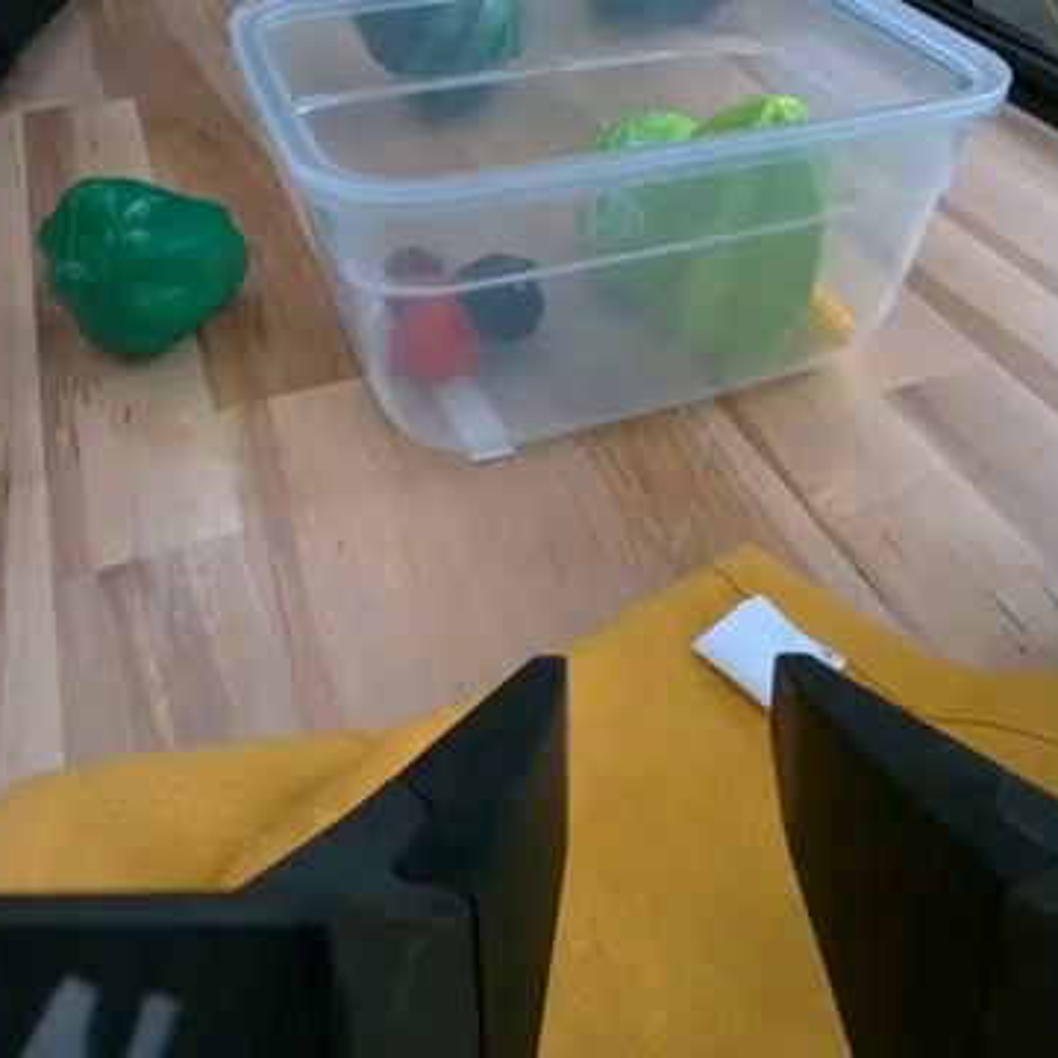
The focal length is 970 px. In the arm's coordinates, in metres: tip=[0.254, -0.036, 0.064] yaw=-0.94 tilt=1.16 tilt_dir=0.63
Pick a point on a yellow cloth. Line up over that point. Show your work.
Yellow cloth: at (686, 965)
Where the gripper would land: (644, 963)
Offset right in the picture ≈ 0.006 m
Offset up in the picture ≈ 0.000 m
Picture right, in the arm's axes = (cos(yaw), sin(yaw)) = (cos(-0.94), sin(-0.94)) = (0.590, -0.808)
Picture up, in the arm's axes = (-sin(yaw), cos(yaw)) = (0.808, 0.590)
Move = offset right · picture right + offset up · picture up = 0.006 · (0.590, -0.808) + 0.000 · (0.808, 0.590) = (0.004, -0.005) m
New position = tip + move = (0.254, -0.036) + (0.004, -0.005) = (0.258, -0.041) m
Length of the move = √(0.004² + (-0.005)²) = 0.006 m
Lined up before the move (within 0.02 m)? 0.006 < 0.02, so yes
